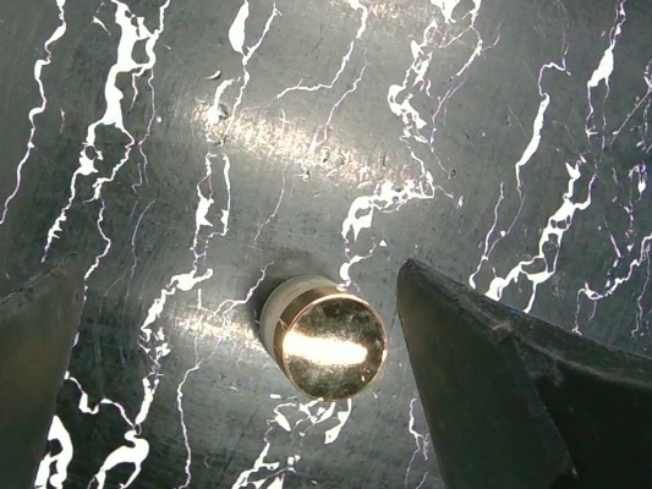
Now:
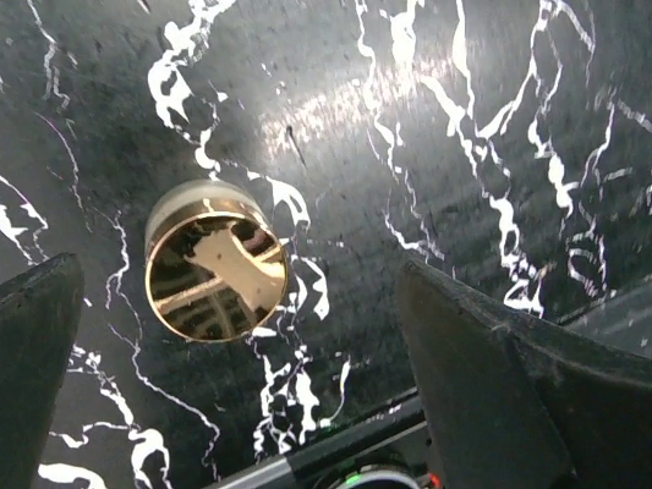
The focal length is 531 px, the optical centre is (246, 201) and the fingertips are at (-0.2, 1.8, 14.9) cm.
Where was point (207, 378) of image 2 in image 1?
[219, 429]
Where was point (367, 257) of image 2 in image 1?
[384, 419]
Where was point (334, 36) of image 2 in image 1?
[464, 256]
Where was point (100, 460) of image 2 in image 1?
[87, 438]
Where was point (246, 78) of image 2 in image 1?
[402, 244]
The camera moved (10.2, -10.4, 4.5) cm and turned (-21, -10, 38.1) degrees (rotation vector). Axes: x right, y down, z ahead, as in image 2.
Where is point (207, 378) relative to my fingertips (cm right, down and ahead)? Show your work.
In image 1: (219, 429)
Lens distortion: small
With the camera's turn undone = (219, 429) rotated by (21, 10, -38.1) degrees = (383, 178)
Shift in y = 178 − 378 = -200 px
Pixels from centre = 178 − 201 = -23 px
Depth = (focal length × move down − pixels from centre × move ahead) / shift = (531 × (-10.4) − (-23) × 4.5) / (-200) = (-5522.4 − (-103.5)) / (-200) = -5418.9 / (-200) = 27.1 cm
Right of the camera = (x − centre x) × depth / focal length = (207 − 246) × 27.1 / 531 = -2.0 cm
Down from the camera = (y − centre y) × depth / focal length = (378 − 201) × 27.1 / 531 = 9.0 cm
From the fingertips = (right, down, depth) − fingertips = (-2.0, 9.0, 27.1) − (-0.2, 1.8, 14.9) = (-1.8, 7.2, 12.2) cm
Is that point where the fingertips would close? no
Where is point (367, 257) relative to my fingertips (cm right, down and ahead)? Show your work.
In image 1: (384, 419)
Lens distortion: small
With the camera's turn undone = (384, 419) rotated by (21, 10, -38.1) degrees = (522, 71)
Shift in y = 71 − 257 = -186 px
Pixels from centre = 71 − 201 = -130 px
Depth = (focal length × move down − pixels from centre × move ahead) / shift = (531 × (-10.4) − (-130) × 4.5) / (-186) = (-5522.4 − (-585)) / (-186) = -4937.4 / (-186) = 26.5 cm
Right of the camera = (x − centre x) × depth / focal length = (367 − 246) × 26.5 / 531 = 6.0 cm
Down from the camera = (y − centre y) × depth / focal length = (257 − 201) × 26.5 / 531 = 2.8 cm
From the fingertips = (right, down, depth) − fingertips = (6.0, 2.8, 26.5) − (-0.2, 1.8, 14.9) = (6.2, 1.0, 11.6) cm
Is that point where the fingertips would close? no
